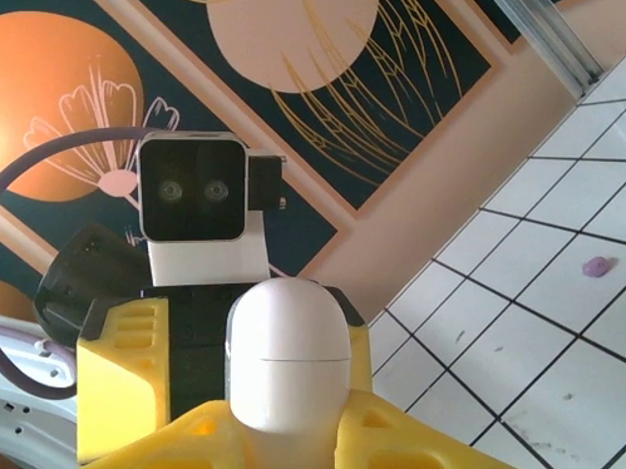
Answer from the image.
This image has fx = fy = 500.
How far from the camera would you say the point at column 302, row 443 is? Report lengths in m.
It's roughly 0.080 m from the lens.
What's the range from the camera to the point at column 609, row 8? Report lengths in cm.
The camera is 70.2 cm from the point at column 609, row 8.
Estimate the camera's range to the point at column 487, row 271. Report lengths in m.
The depth is 0.615 m.
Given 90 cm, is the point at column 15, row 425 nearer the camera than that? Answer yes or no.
Yes
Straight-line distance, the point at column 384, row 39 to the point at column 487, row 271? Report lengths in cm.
Roughly 38.2 cm.
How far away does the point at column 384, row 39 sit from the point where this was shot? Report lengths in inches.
The depth is 29.9 in.
